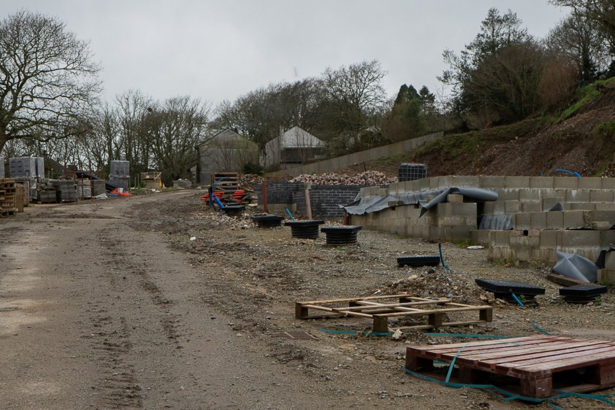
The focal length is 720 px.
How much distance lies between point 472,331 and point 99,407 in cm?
413

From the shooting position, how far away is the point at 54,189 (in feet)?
107

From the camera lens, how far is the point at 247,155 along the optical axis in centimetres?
5540

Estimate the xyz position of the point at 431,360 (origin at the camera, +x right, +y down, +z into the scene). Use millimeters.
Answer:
(989, 1242, 5795)

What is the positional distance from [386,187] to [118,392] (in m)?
17.1

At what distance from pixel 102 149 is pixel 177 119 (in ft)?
22.4

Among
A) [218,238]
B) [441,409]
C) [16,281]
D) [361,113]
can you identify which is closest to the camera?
[441,409]

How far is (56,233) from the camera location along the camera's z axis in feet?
59.2

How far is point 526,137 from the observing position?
35.4 m

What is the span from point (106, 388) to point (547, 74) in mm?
36364

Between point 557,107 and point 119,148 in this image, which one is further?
point 119,148

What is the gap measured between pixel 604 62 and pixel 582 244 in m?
30.0

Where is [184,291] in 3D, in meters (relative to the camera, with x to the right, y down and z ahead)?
(-1.70, 1.20, 10.00)

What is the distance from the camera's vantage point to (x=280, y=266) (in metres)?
13.0

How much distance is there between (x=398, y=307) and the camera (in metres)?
8.15

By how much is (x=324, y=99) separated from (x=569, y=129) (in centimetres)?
2825

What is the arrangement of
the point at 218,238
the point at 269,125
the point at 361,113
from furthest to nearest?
the point at 269,125
the point at 361,113
the point at 218,238

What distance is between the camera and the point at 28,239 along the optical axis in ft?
53.6

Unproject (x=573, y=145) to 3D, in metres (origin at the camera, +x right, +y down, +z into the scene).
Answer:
(10.85, -2.41, 29.69)

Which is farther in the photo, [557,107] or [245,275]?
[557,107]

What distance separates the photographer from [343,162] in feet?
159

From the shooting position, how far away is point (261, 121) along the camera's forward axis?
68.3 metres
